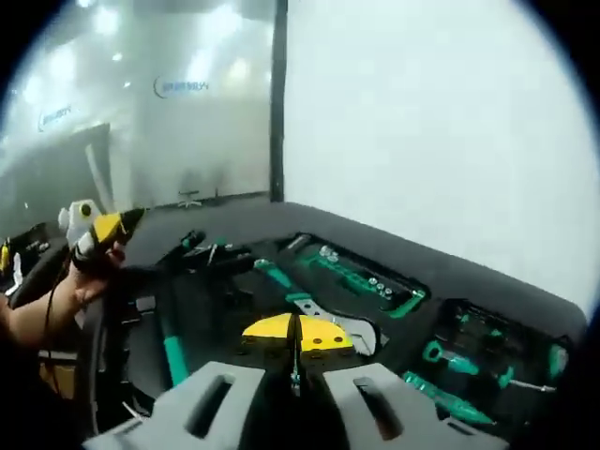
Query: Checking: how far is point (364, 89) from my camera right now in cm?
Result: Approx. 46.2 cm
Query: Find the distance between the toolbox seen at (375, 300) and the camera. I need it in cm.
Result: Approx. 19.6 cm
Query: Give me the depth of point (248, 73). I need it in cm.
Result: Approx. 68.5 cm
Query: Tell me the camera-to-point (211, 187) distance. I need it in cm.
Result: Approx. 77.5 cm
